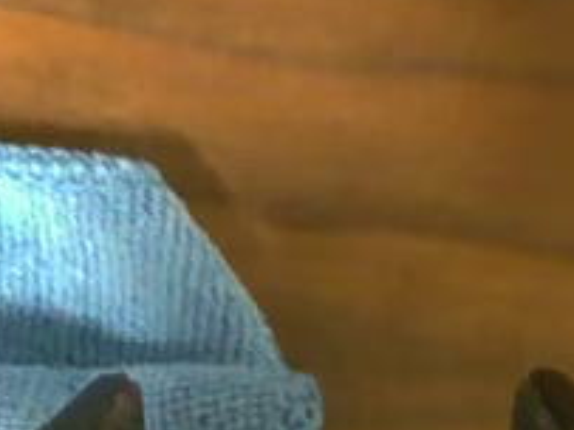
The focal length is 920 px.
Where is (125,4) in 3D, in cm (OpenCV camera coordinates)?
(-2.6, -3.4, 14.7)

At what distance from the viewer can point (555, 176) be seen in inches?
5.96

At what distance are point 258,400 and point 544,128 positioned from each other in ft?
0.22

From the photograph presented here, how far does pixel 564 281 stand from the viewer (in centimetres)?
14.8

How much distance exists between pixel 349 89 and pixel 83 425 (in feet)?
0.27

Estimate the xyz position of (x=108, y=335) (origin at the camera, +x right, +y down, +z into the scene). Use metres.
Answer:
(-0.025, 0.017, 0.133)

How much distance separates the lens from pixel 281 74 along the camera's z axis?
0.486 feet

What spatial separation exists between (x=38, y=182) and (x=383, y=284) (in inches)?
2.14

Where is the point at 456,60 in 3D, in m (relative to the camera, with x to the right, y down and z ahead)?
(0.029, -0.026, 0.152)

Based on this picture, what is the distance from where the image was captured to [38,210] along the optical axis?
135 mm

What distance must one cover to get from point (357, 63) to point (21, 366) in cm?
6.9

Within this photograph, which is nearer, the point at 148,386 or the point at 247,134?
the point at 148,386

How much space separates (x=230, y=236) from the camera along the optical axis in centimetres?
14.3

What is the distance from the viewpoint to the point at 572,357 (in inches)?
5.76

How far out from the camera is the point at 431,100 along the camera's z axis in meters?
0.15

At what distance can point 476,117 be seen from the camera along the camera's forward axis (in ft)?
0.50

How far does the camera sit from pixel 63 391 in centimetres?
12.6
